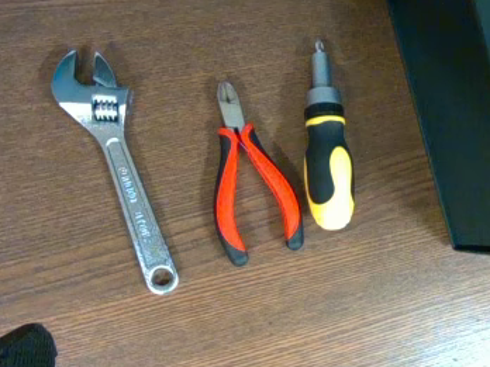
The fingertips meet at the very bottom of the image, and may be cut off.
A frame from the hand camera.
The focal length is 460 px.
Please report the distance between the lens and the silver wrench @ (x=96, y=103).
Approx. 26.0 cm
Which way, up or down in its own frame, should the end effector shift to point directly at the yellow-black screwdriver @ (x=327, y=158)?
Down
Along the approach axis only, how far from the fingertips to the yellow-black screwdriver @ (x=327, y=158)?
Approx. 17.9 cm
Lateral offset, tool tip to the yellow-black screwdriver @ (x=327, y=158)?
Right: 1.3 cm
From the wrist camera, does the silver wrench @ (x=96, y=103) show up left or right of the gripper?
Left
